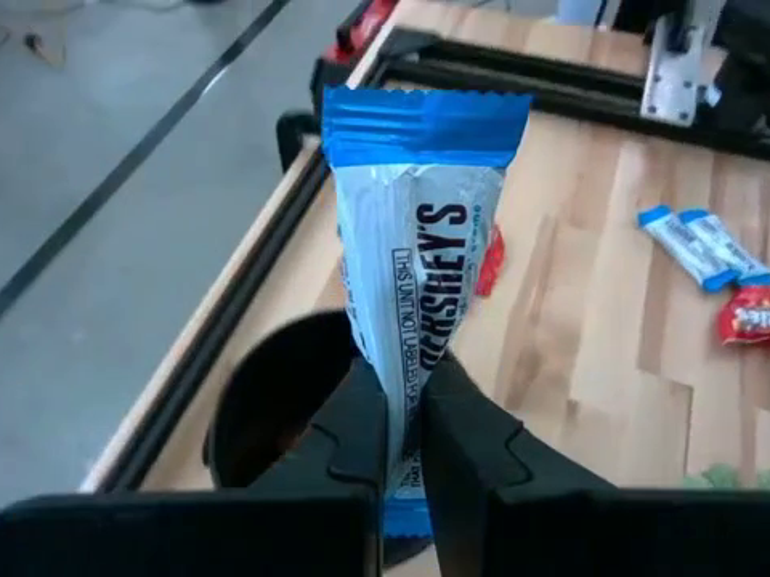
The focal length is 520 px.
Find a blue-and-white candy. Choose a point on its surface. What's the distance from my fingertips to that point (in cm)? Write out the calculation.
Where the fingertips would meet: pixel (402, 384), depth ~ 11.0 cm
Blue-and-white candy: pixel (417, 255), depth ~ 9.0 cm
Ahead = object depth - fingertip depth = 9.0 - 11.0 = -2.0 cm
Right of the fingertips ~ 0.1 cm
Down from the fingertips ~ -2.6 cm
Total distance = sqrt(ahead**2 + right**2 + down**2) = sqrt((-2.0)**2 + 0.1**2 + (-2.6)**2) = 3.3 cm
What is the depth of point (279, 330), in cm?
30.9
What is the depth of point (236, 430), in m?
0.303
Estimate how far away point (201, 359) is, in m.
0.418
